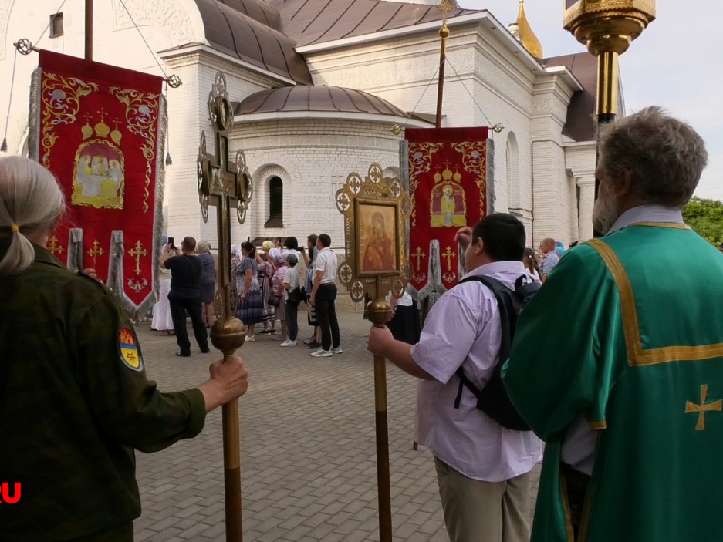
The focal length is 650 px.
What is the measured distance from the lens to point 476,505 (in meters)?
2.62

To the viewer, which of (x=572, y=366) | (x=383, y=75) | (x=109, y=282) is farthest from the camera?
(x=383, y=75)

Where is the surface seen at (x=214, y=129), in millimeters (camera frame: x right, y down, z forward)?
(-628, -607, 2756)

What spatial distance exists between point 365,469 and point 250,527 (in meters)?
1.30

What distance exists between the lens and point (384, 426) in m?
3.39

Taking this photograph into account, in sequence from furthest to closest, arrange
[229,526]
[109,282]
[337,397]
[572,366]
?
1. [337,397]
2. [109,282]
3. [229,526]
4. [572,366]

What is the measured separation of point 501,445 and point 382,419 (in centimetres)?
90

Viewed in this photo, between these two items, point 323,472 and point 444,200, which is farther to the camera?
point 444,200

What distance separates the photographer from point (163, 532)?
3.89 m

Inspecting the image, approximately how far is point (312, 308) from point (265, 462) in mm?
6170

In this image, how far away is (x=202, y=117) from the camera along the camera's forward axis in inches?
770

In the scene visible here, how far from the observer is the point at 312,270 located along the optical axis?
455 inches

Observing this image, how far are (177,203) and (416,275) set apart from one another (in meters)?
13.6

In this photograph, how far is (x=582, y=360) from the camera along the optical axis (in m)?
1.68

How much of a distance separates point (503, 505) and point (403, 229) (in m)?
1.89

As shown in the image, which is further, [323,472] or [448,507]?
[323,472]

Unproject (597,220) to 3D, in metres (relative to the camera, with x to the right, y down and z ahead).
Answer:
(0.74, -0.16, 2.03)

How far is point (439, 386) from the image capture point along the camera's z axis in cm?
274

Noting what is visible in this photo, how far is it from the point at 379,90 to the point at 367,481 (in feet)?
67.4

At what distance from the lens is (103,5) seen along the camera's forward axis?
2178 cm

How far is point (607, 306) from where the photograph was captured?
169cm

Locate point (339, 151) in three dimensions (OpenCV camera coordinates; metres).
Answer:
(-0.68, -3.60, 19.44)

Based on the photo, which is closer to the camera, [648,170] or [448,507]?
[648,170]
